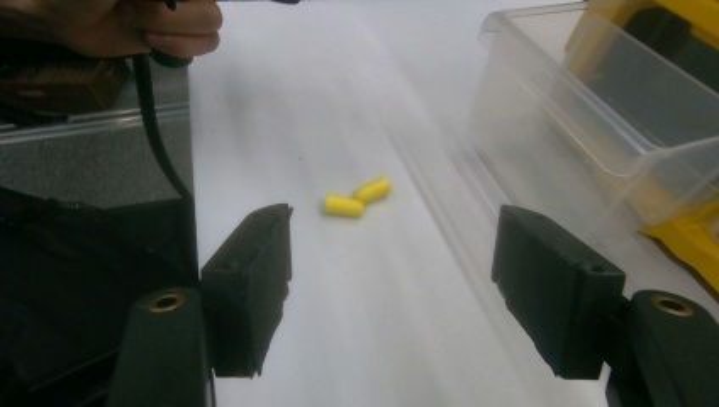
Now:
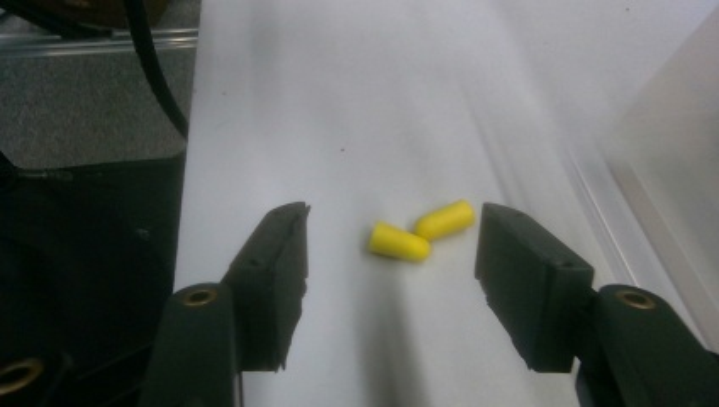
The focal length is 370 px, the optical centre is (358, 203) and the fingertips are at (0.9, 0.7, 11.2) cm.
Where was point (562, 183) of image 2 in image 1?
[447, 165]
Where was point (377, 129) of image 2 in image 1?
[322, 143]
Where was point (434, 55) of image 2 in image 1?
[355, 95]
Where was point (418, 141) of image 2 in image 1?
[350, 147]
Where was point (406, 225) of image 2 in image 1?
[348, 194]
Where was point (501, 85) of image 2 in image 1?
[401, 109]
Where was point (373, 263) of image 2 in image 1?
[329, 221]
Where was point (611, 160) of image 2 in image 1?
[477, 149]
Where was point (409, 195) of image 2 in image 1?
[347, 178]
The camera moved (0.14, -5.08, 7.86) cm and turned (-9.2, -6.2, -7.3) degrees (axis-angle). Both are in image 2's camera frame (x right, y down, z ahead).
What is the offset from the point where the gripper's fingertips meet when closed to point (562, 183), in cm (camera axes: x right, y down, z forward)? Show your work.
In image 1: (447, 165)
Lens distortion: small
With the camera's turn undone = (447, 165) rotated by (9.2, 6.2, 7.3) degrees = (502, 116)
Shift in y = 116 − 183 = -67 px
Pixels from centre = 116 − 203 = -87 px
Depth = (focal length × move down − pixels from centre × move ahead) / shift = (370 × (-5.08) − (-87) × 7.86) / (-67) = (-1879.6 − (-683.82)) / (-67) = -1195.78 / (-67) = 17.8 cm
Right of the camera = (x − centre x) × depth / focal length = (562 − 358) × 17.8 / 370 = 9.8 cm
Down from the camera = (y − centre y) × depth / focal length = (183 − 203) × 17.8 / 370 = -1.0 cm
From the fingertips = (right, down, depth) − fingertips = (9.8, -1.0, 17.8) − (0.9, 0.7, 11.2) = (8.9, -1.7, 6.6) cm
Is that point where the fingertips would close? no
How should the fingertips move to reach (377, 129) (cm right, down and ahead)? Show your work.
In image 1: (322, 143)
Lens distortion: small
With the camera's turn undone = (322, 143) rotated by (9.2, 6.2, 7.3) degrees = (374, 79)
Shift in y = 79 − 129 = -50 px
Pixels from centre = 79 − 203 = -124 px
Depth = (focal length × move down − pixels from centre × move ahead) / shift = (370 × (-5.08) − (-124) × 7.86) / (-50) = (-1879.6 − (-974.64)) / (-50) = -904.96 / (-50) = 18.1 cm
Right of the camera = (x − centre x) × depth / focal length = (377 − 358) × 18.1 / 370 = 0.9 cm
Down from the camera = (y − centre y) × depth / focal length = (129 − 203) × 18.1 / 370 = -3.6 cm
From the fingertips = (right, down, depth) − fingertips = (0.9, -3.6, 18.1) − (0.9, 0.7, 11.2) = (0.0, -4.3, 6.9) cm
Is that point where the fingertips would close? no
